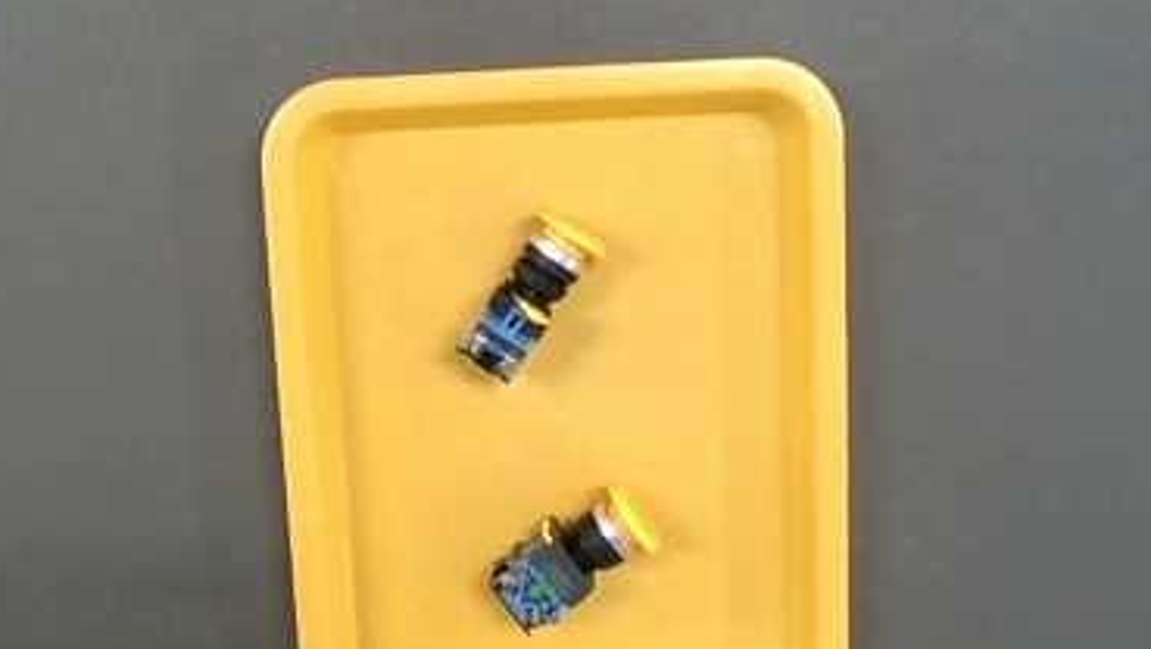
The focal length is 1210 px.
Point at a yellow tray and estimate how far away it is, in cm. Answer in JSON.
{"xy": [681, 382], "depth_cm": 59.0}
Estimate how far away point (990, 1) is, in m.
0.559
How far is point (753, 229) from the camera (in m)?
0.577
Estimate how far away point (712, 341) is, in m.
0.586
